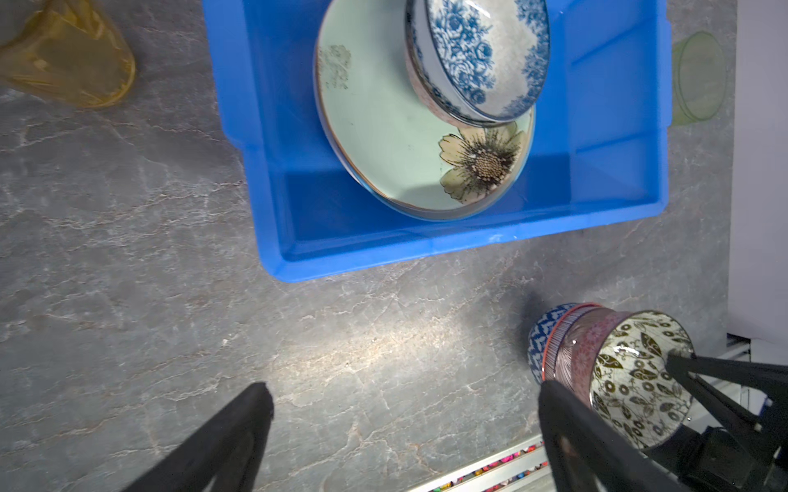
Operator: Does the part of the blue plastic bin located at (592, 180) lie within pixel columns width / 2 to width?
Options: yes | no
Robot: yes
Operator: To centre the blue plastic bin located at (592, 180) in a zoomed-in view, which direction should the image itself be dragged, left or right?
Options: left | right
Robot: left
